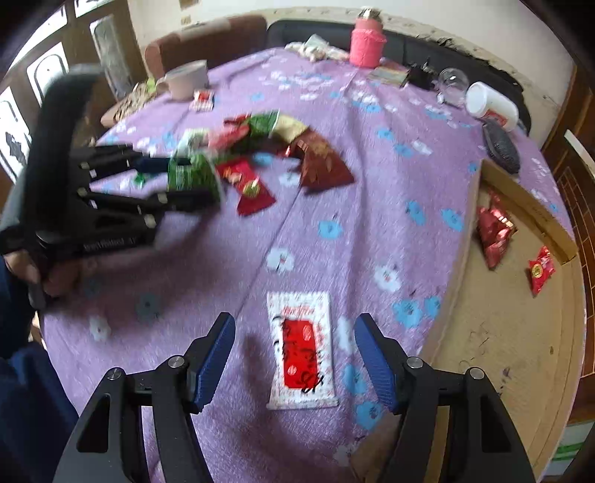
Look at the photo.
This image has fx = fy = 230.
**Question:** In this picture, how far from the camera is the spot at pixel [292, 328], in cm? No need to be exact. Tell me briefly.
**Answer:** Depth: 14 cm.

**Question:** How far away from the viewer does the spot at pixel [470, 277] sit, in cm? No need to be exact. Tell me briefly.
**Answer:** 14 cm.

**Question:** Could you estimate how far the spot at pixel [137, 354] is from the camera, in cm? No need to be exact. Tell me briefly.
**Answer:** The depth is 13 cm.

**Question:** From the camera, how far is the spot at pixel [299, 363], in cm? No need to be exact. Tell me briefly.
**Answer:** About 13 cm from the camera.

**Question:** How much distance lies between the spot at pixel [470, 277] and the spot at pixel [201, 289], point to point, in cm? No need to be exact. Tell me briefly.
**Answer:** ~21 cm

